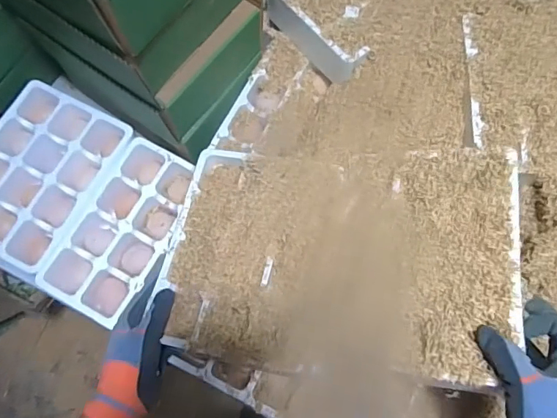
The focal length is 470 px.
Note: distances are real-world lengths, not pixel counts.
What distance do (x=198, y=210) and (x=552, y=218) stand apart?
43.4cm

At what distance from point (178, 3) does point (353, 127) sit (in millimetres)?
278

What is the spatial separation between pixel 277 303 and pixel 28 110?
1.654 feet

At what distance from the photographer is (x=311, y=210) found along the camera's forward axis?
1.765 feet

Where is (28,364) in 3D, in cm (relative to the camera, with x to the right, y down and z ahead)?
(-76.9, 47.6, 143.9)

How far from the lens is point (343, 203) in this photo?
53.6cm

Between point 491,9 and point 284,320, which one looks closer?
point 284,320

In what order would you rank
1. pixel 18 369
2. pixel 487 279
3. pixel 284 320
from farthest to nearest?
pixel 18 369
pixel 284 320
pixel 487 279

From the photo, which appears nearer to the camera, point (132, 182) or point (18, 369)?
point (132, 182)

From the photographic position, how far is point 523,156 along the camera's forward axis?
59.3cm

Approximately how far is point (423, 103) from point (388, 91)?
5.2cm

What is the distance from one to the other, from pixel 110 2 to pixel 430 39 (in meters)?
0.435

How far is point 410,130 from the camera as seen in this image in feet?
2.063

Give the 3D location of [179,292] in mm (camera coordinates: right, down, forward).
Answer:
(-114, 95, 535)

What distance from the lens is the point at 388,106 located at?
2.140 ft

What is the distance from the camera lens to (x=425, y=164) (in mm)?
519

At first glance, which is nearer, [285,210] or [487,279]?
[487,279]

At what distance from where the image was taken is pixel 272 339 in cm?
48.2

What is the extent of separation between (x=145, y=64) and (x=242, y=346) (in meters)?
0.320

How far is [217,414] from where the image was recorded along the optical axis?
53.97 inches

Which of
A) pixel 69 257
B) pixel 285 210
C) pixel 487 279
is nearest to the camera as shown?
pixel 487 279

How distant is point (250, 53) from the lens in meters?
0.671

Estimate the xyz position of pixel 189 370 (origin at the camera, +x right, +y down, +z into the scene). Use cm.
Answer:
(-11.1, 20.1, 58.4)
